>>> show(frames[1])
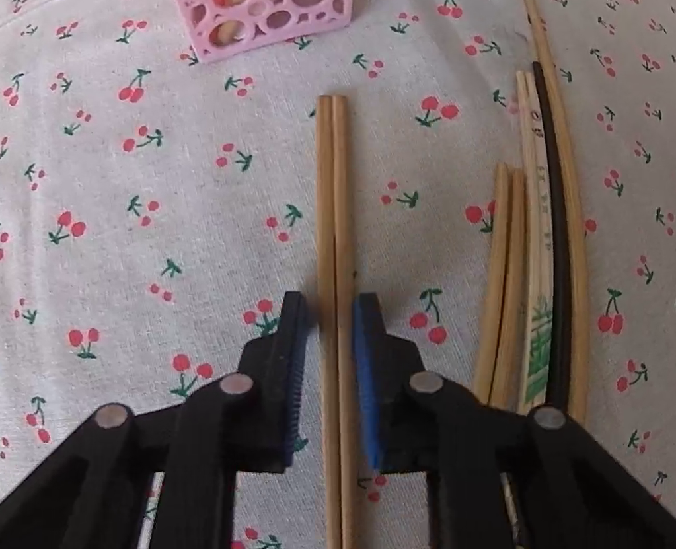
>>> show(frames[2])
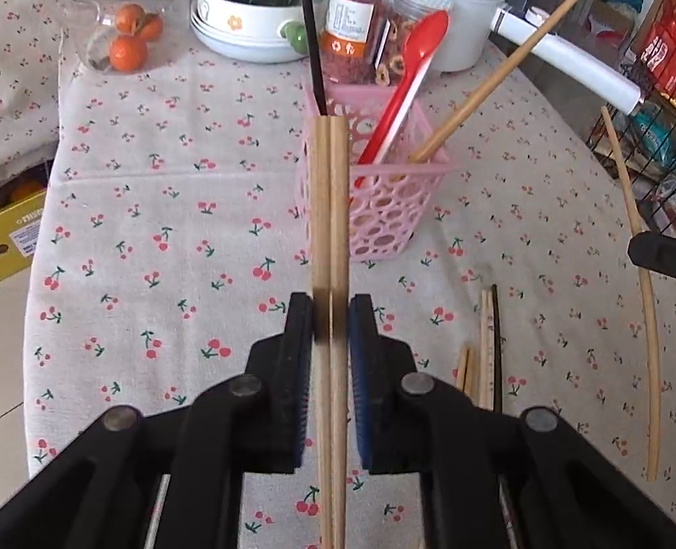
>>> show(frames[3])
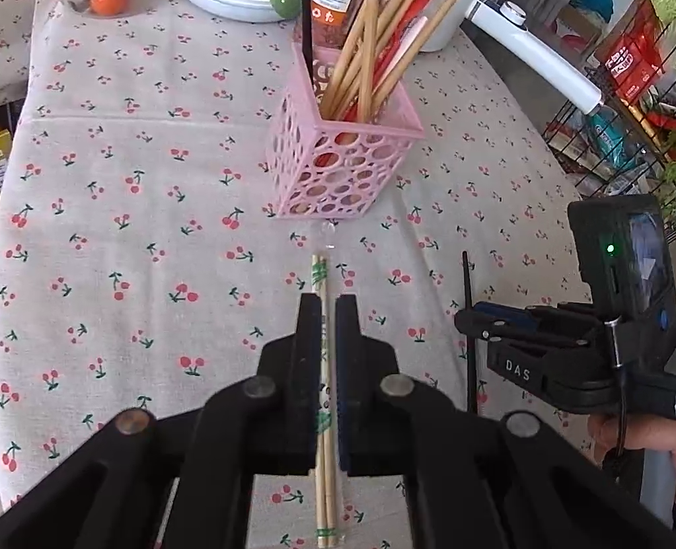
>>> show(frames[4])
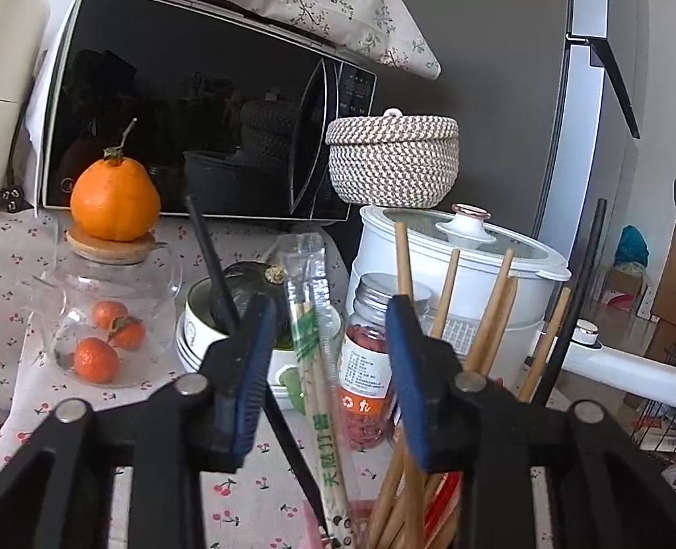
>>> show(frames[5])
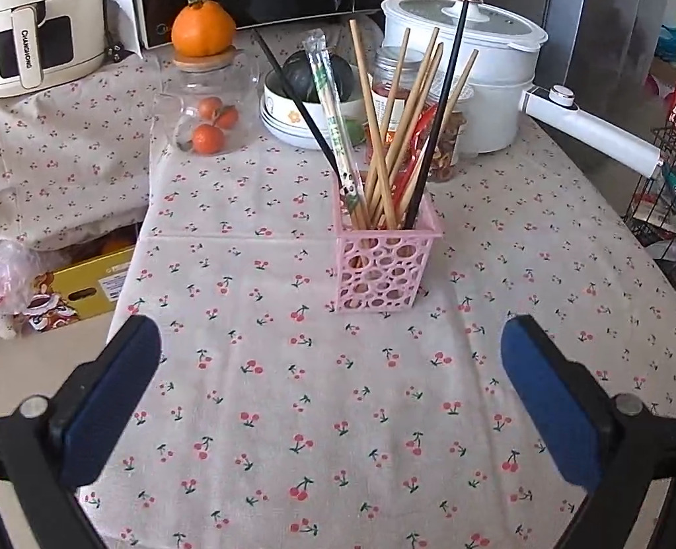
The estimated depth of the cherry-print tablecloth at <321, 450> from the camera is 27.1 cm.
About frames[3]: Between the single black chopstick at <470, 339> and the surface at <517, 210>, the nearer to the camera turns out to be the single black chopstick at <470, 339>.
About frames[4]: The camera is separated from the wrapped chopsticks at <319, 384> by 14.7 cm.
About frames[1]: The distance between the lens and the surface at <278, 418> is 7.4 cm.
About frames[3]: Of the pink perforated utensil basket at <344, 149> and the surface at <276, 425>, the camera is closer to the surface at <276, 425>.
